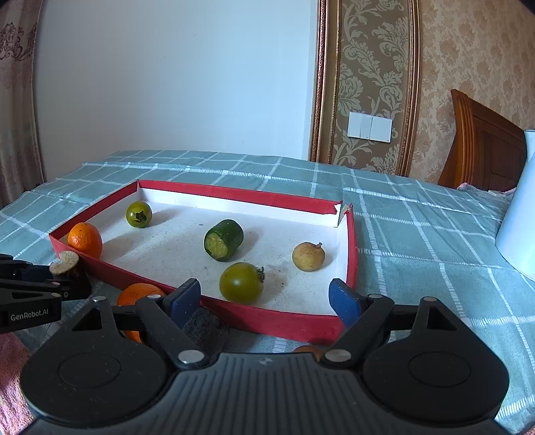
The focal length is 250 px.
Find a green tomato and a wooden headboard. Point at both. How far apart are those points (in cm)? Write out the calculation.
Green tomato: at (242, 280), depth ≈ 18.2 cm
Wooden headboard: at (472, 156), depth ≈ 72.9 cm
Difference across the image ≈ 91.3 cm
Depth difference = 72.9 - 18.2 = 54.7 cm
Distance = √(difference across the image² + depth difference²) = √(91.3² + 54.7²) = 106.4 cm
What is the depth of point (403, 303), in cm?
19.7
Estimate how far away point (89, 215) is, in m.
0.265
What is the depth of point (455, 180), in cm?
78.9
